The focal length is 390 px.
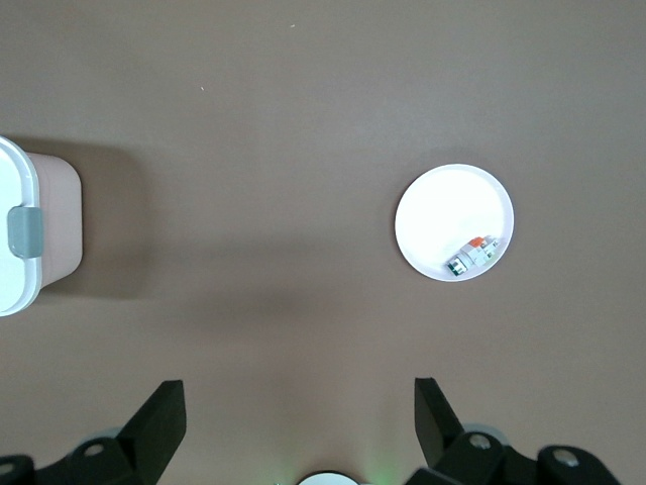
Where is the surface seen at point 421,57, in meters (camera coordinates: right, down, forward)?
(0.145, -0.283, 0.588)

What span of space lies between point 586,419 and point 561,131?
0.496 metres

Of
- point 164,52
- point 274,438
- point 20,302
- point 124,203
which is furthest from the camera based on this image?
point 274,438

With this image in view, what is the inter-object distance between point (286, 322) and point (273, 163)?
0.266 metres

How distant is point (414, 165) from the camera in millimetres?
615

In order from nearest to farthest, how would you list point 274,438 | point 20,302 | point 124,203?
1. point 20,302
2. point 124,203
3. point 274,438

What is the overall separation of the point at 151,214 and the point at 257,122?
0.755ft

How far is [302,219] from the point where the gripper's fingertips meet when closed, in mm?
481

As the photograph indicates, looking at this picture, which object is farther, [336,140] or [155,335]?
[155,335]

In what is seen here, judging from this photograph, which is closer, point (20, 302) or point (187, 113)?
point (20, 302)

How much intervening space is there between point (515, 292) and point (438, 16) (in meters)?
0.449

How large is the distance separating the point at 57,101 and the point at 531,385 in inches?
35.99

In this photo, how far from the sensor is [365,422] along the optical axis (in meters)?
0.690

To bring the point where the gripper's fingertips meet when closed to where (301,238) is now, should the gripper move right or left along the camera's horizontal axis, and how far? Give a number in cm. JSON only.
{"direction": "left", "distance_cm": 2.8}

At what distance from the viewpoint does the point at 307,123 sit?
60.9 centimetres

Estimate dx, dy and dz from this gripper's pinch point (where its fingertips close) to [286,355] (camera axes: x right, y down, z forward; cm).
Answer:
(-5.7, 13.1, 50.9)

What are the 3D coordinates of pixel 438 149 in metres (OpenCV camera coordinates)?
(0.177, -0.149, 0.610)

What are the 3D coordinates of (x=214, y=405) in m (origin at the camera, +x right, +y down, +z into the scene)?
(-0.198, 0.288, 0.692)

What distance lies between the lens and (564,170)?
1.999ft

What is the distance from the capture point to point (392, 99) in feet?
1.968

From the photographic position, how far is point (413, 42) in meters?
0.585

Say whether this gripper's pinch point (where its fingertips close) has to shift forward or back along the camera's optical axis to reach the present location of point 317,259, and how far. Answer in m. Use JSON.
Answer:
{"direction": "forward", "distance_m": 0.479}

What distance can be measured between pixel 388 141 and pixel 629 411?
62.6cm

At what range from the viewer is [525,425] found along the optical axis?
2.239 ft

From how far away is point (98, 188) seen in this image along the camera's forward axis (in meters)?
0.634

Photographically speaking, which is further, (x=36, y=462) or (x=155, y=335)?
(x=36, y=462)

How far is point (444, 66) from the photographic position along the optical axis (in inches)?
23.21
